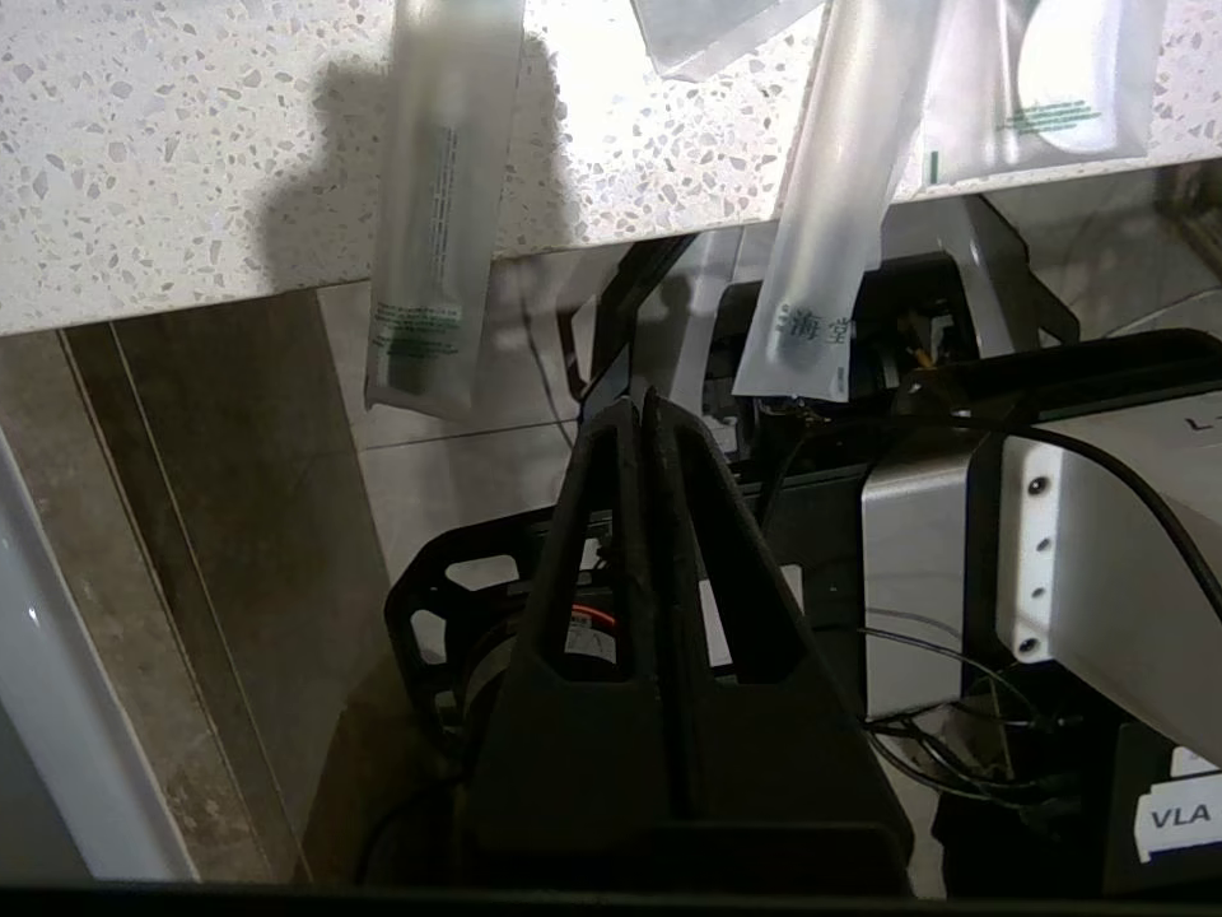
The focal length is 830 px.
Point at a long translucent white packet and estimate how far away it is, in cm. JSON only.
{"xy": [862, 116], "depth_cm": 24.3}
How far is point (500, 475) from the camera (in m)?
1.184
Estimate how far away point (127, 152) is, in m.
0.245
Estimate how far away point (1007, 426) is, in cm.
39.4
